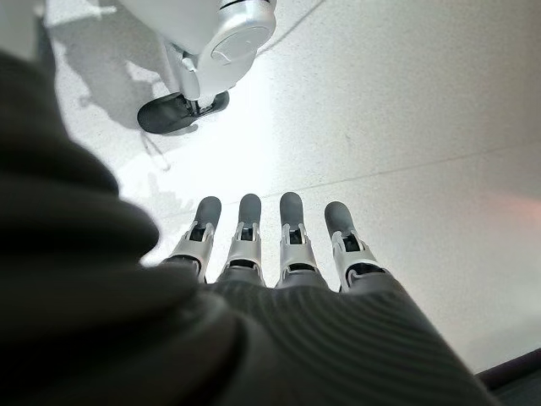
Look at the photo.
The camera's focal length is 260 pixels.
From where the picture was taken, pixel <434, 58> is about 630 millimetres away.
From the lens, pixel <280, 52> is about 549 millimetres away.
Between pixel <149, 102> and pixel <479, 281>, the greater distance from the camera belongs to pixel <479, 281>.
The distance from the camera to pixel <496, 223> is 749 millimetres.
As the crow flies, pixel <496, 223> to pixel <479, 281> is 169 millimetres.
Pixel <413, 220> sits 692 millimetres from the camera.
The depth of pixel <258, 85> is 550 millimetres.
